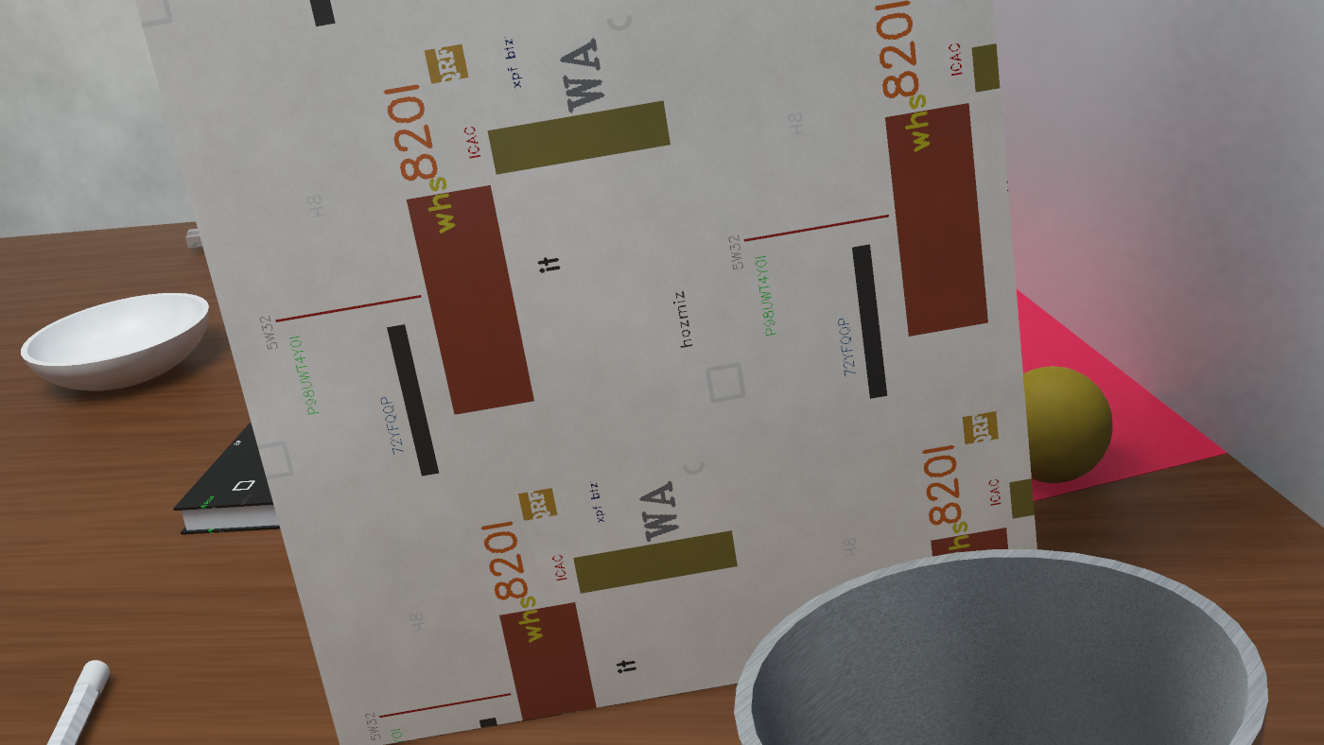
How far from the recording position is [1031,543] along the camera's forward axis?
49.4 centimetres

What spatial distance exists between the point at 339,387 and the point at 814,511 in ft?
0.450

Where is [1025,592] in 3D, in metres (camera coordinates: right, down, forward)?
(0.070, 0.042, 0.330)

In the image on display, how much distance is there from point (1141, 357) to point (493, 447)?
0.285m

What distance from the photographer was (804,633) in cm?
32.1

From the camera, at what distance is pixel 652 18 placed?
42.9cm

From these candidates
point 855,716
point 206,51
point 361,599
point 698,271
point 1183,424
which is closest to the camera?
point 855,716

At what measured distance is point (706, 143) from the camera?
442 mm

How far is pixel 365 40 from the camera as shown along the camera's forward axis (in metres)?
0.426

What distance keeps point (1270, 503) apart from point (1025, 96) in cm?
21.6

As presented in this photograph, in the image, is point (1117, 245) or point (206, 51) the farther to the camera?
point (1117, 245)

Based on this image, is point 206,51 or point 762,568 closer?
point 206,51

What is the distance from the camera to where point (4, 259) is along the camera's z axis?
3.494 feet

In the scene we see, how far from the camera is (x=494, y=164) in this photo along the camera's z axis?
1.445 ft

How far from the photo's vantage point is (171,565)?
636mm

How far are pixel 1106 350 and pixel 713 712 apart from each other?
0.862 ft

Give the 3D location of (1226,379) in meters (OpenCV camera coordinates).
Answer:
(0.191, 0.002, 0.578)
